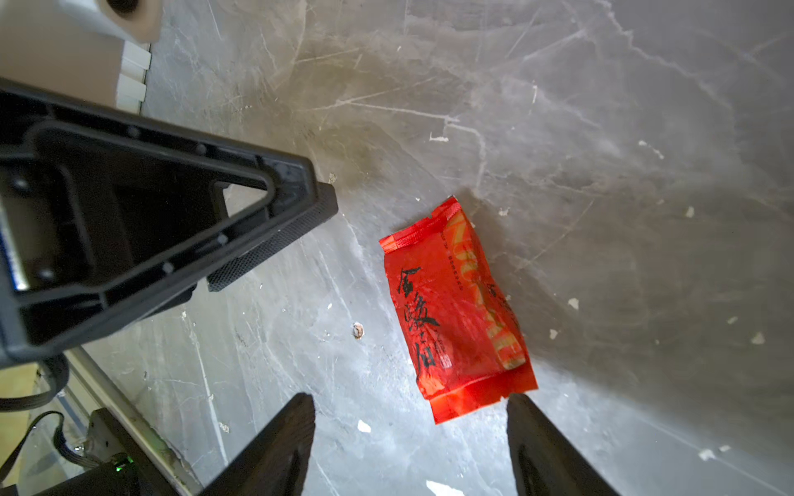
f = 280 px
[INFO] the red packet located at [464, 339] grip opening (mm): 55
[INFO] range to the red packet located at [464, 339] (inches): 5.2
